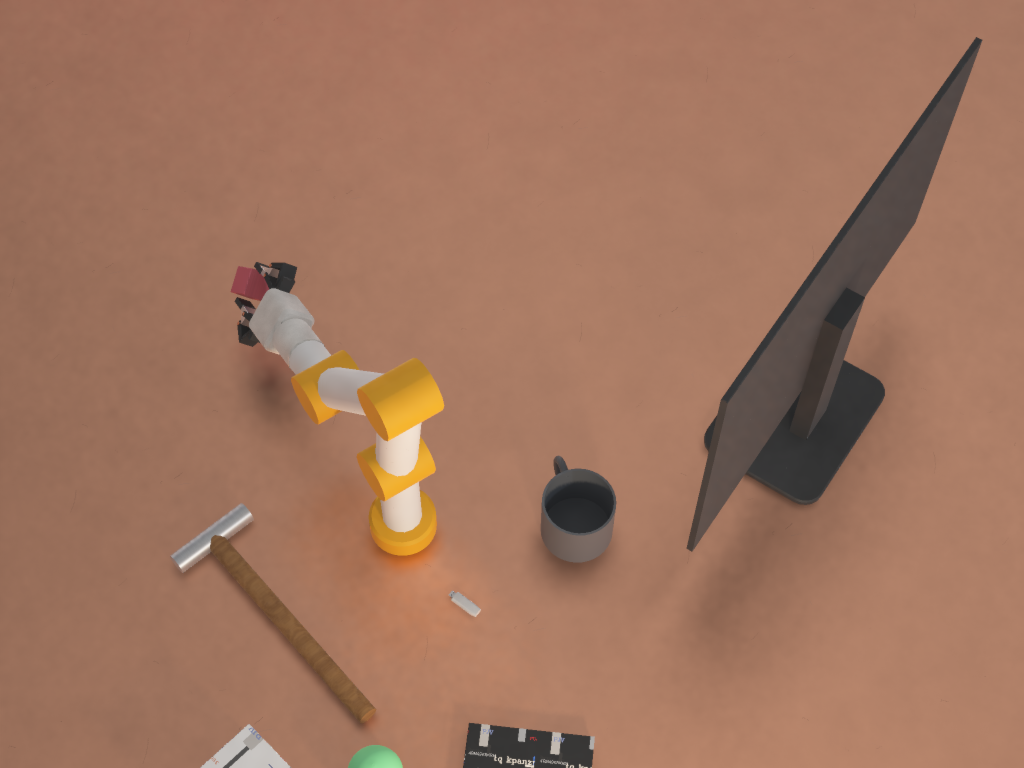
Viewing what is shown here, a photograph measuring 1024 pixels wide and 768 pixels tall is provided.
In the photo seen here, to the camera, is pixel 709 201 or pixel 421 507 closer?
pixel 421 507

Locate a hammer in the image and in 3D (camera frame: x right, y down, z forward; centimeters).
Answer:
[270,604], at (-29.4, 26.9, 201.8)

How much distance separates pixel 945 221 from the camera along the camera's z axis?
2.344 meters

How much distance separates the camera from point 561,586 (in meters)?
2.060

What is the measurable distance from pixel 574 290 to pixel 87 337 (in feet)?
2.180

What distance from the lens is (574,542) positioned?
6.646ft

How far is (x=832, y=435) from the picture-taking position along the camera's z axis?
2158 millimetres

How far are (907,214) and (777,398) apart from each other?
344mm

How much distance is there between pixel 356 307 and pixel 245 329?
0.591 ft

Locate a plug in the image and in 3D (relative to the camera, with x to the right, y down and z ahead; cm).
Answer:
[464, 603], at (-5.8, 27.0, 203.9)

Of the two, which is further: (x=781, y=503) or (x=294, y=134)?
(x=294, y=134)

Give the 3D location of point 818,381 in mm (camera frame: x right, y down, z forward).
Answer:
(376, -3, 2032)

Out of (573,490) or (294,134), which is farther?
(294,134)

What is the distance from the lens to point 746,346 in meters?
2.237

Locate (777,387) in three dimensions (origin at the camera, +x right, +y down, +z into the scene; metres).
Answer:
(0.303, 0.004, 1.891)

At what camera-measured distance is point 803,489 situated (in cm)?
211.8

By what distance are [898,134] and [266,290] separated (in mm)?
953

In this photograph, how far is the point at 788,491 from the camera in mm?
2117

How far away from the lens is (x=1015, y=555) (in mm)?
2084
